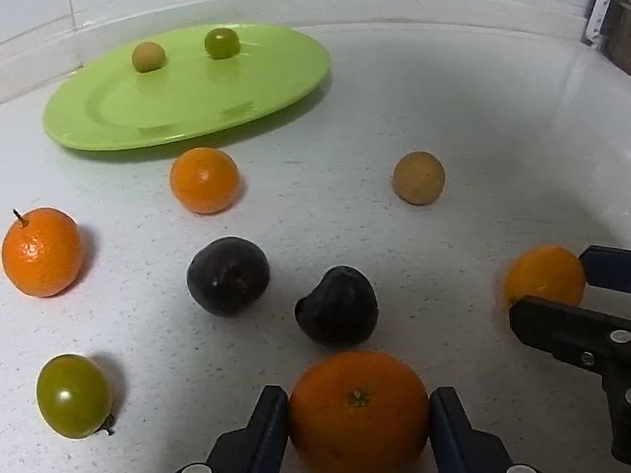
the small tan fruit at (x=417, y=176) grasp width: 0.025 m
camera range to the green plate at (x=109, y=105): 0.243 m
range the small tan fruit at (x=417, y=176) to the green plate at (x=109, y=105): 0.232 m
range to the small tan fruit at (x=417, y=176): 0.189 m
